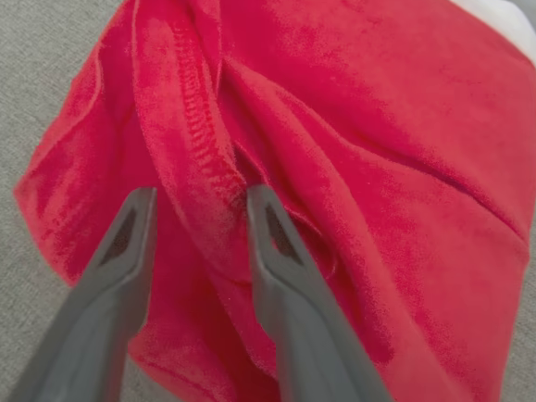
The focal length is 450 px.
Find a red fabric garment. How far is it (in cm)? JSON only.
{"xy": [292, 70], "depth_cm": 14.2}
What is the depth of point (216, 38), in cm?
13.1
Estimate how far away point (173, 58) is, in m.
0.126
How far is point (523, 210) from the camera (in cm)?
15.0
